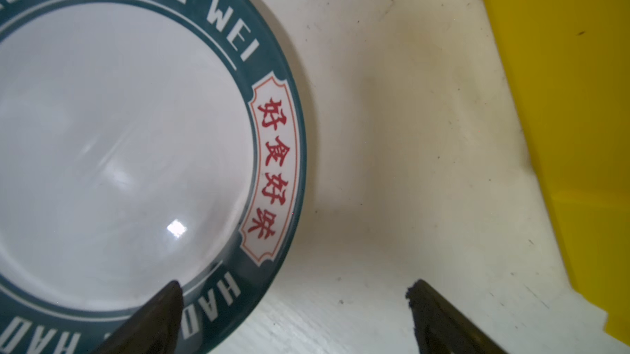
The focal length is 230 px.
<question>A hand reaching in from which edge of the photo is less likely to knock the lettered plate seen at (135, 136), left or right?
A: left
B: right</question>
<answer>B: right</answer>
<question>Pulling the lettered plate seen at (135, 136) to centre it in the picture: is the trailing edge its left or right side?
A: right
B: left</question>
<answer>B: left</answer>
